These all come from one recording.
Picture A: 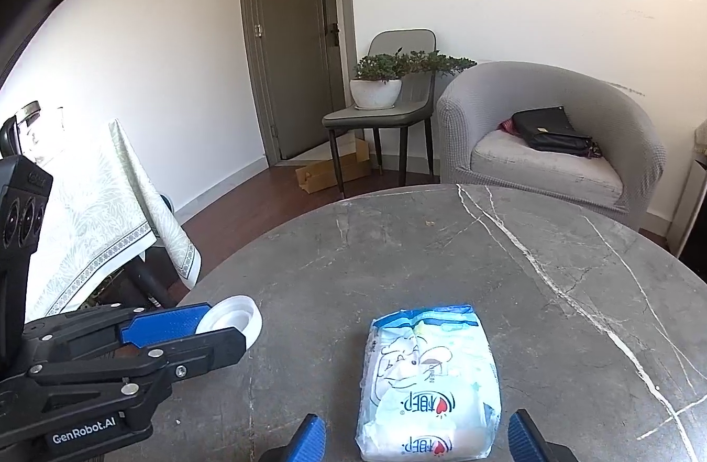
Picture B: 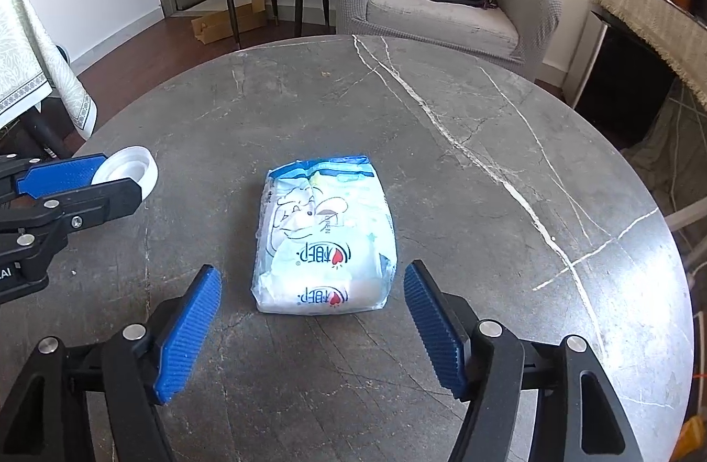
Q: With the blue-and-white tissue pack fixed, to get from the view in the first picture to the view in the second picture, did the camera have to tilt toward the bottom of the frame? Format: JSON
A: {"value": "yes"}
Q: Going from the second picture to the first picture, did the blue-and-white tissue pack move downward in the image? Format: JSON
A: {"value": "yes"}
